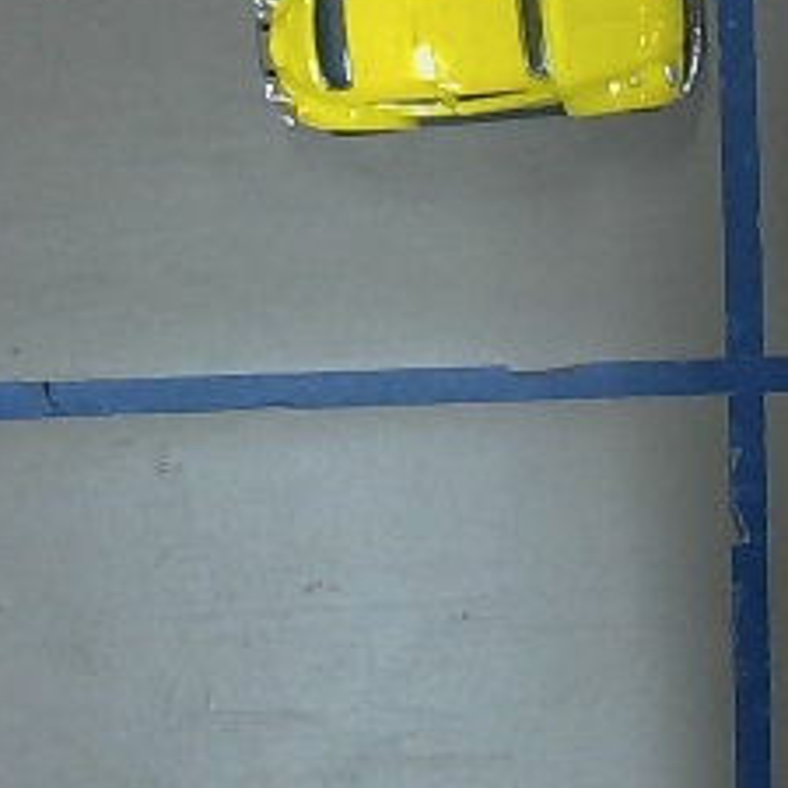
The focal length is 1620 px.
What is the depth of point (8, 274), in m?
0.444
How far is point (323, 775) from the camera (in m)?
0.459
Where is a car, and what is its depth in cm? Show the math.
Location: (579, 22)
Endpoints: (259, 51), (702, 7)
Apparent size = √((702 − 259)² + (51 − 7)²) = 445 px
Physical size ≈ 11.5 cm
Depth = focal length × physical size / apparent size = 1620 × 11.5 / 445 = 41.9 cm
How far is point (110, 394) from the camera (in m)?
0.447
